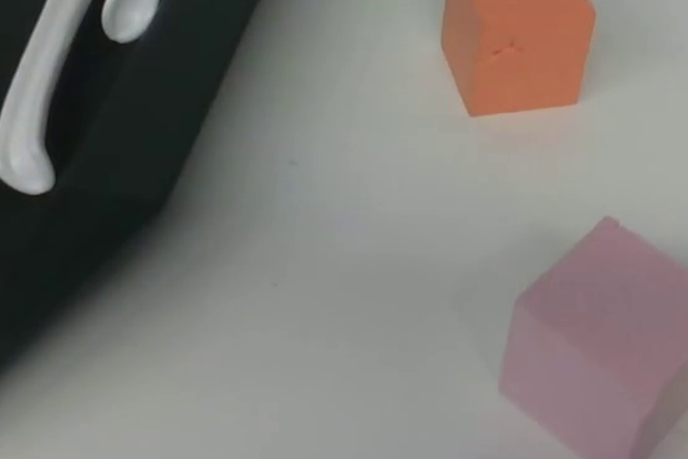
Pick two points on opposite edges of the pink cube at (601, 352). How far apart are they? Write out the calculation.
Actual size ≈ 4.5 cm
Edges: (543, 426), (676, 260)
Size in the image = √((676 − 543)² + (426 − 260)²) = 213 px
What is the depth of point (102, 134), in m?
0.26
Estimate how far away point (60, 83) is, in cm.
30.3
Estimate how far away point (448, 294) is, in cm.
27.0
